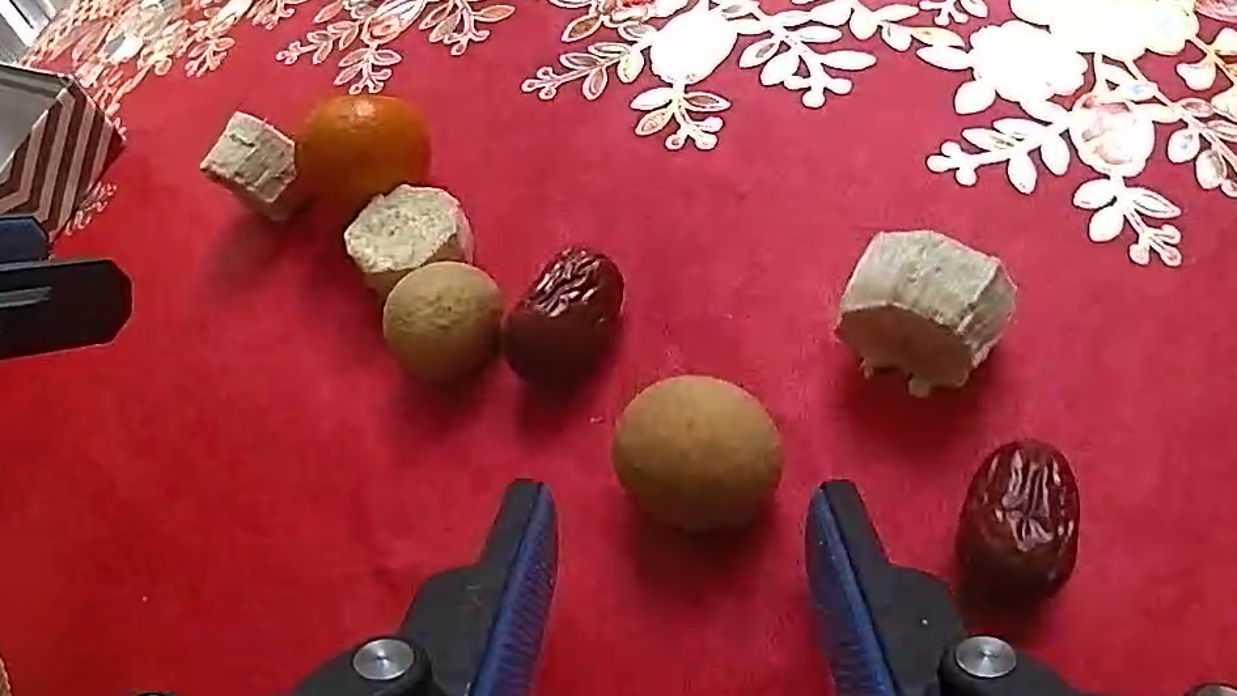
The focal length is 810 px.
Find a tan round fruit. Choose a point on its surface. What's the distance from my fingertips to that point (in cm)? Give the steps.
Where the fingertips would meet: pixel (673, 524), depth ≈ 12.9 cm
Tan round fruit: pixel (694, 455), depth ≈ 12.6 cm
Forward = object depth − fingertip depth = 12.6 − 12.9 = -0.3 cm
Right of the fingertips ≈ 0.3 cm
Down from the fingertips ≈ -1.2 cm
Distance = √(forward² + right² + down²) = √((-0.3)² + 0.3² + (-1.2)²) = 1.3 cm
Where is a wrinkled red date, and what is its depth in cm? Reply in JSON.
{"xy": [1021, 520], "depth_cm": 11.2}
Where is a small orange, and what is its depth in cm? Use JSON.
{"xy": [359, 148], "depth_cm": 17.6}
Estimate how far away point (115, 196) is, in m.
0.236
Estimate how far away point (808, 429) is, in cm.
14.7
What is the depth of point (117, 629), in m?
0.151
